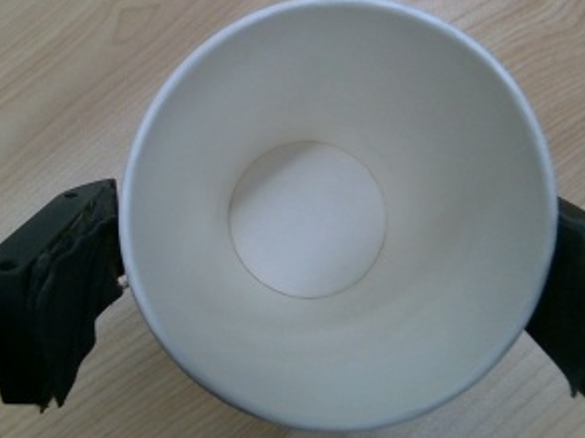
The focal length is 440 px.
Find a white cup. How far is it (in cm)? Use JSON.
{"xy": [338, 195], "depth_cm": 15.0}
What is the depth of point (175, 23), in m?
0.163
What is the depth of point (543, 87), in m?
0.159
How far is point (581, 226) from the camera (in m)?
0.070
